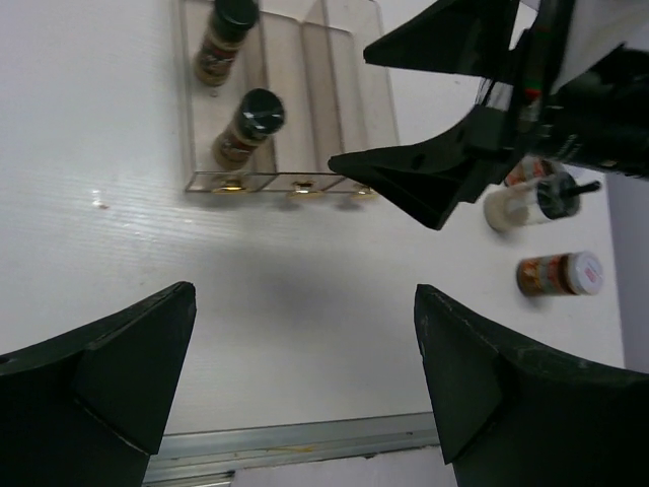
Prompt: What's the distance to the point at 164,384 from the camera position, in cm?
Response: It's about 12.0 cm away.

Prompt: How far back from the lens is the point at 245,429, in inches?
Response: It's roughly 15.9 in from the lens.

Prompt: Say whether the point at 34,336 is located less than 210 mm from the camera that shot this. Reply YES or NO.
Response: NO

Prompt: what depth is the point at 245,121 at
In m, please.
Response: Its depth is about 0.334 m.

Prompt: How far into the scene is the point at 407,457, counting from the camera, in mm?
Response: Looks like 472 mm.

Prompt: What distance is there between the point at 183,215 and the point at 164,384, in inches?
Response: About 12.0 in.

